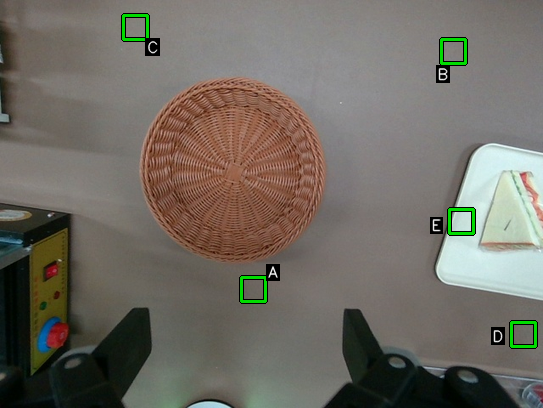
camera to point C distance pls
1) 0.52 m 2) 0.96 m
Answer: 1
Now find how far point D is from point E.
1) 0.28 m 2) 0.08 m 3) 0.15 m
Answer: 1
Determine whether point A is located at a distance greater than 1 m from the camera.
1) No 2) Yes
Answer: 1
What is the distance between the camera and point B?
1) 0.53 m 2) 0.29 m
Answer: 1
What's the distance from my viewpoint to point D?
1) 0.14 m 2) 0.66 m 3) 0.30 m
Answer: 2
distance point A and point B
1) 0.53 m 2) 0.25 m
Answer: 1
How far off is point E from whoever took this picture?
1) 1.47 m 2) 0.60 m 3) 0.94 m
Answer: 2
